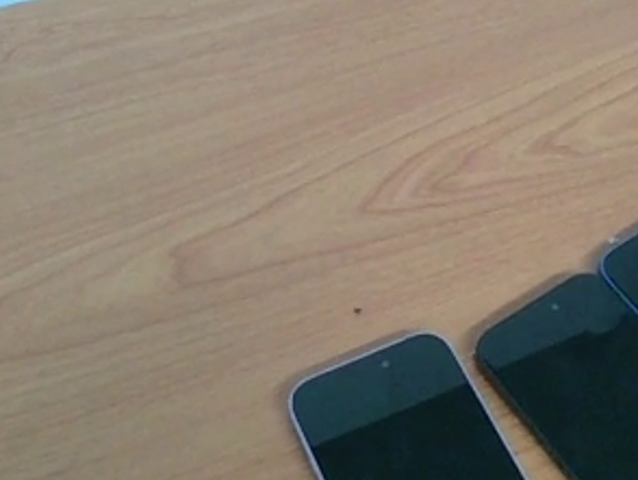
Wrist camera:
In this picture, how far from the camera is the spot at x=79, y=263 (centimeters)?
38.7 cm

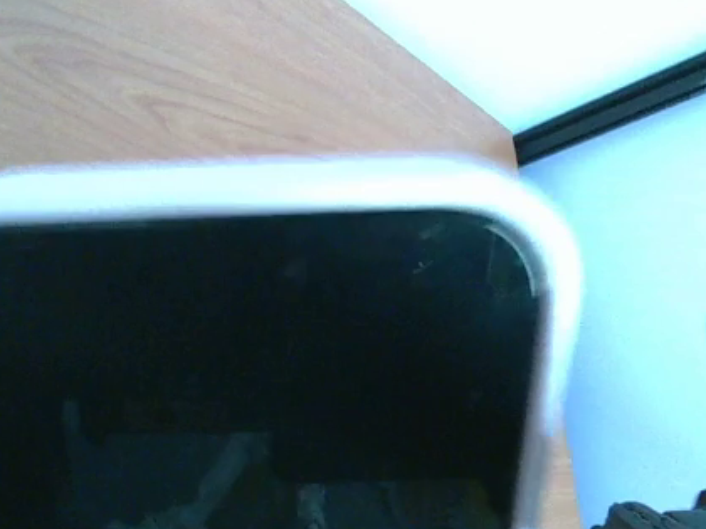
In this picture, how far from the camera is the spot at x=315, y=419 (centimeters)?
8.0 cm

